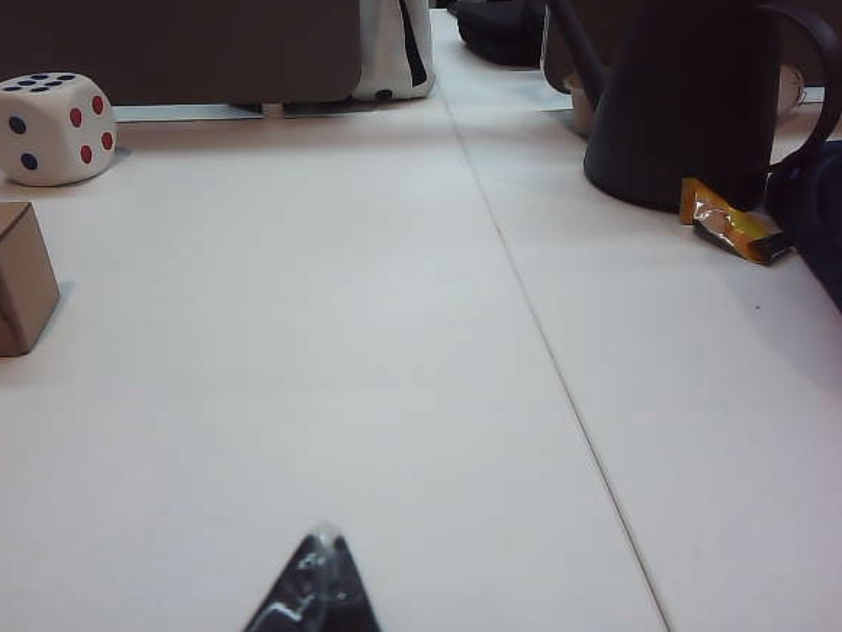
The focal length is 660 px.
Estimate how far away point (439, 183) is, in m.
0.58
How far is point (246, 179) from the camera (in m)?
0.59
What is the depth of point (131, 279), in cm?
44.3
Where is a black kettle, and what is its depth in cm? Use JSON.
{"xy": [685, 100], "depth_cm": 48.9}
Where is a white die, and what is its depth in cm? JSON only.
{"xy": [50, 124], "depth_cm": 55.2}
